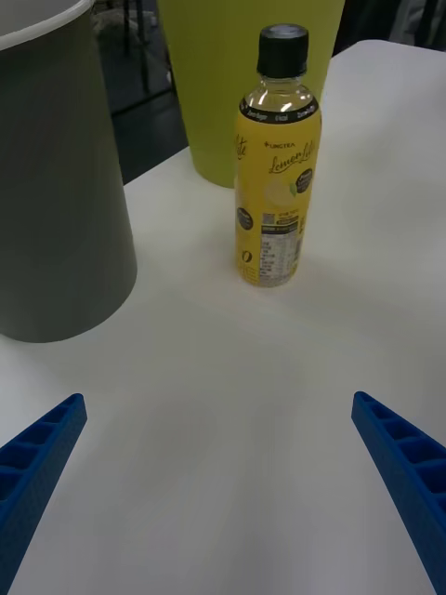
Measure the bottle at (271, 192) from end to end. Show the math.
Real span ≈ 20.5 cm
Opposite edges: (261, 285), (290, 24)
Apparent span = √((290 − 261)² + (285 − 24)²) = 263 px
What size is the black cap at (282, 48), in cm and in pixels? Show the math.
Real span ≈ 3.1 cm
Opposite edges: (282, 24), (282, 77)
Apparent span = 77 − 24 = 53 px
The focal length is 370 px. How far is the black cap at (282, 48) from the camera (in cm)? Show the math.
Depth = focal length × real span ÷ apparent span = 370 × 3.1 ÷ 53 = 21.6 cm
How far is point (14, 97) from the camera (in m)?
0.177
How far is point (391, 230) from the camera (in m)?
0.405
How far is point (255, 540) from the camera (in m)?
0.230
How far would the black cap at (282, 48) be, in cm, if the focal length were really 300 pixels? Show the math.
Depth = focal length × real span ÷ apparent span = 300 × 3.1 ÷ 53 = 17.5 cm
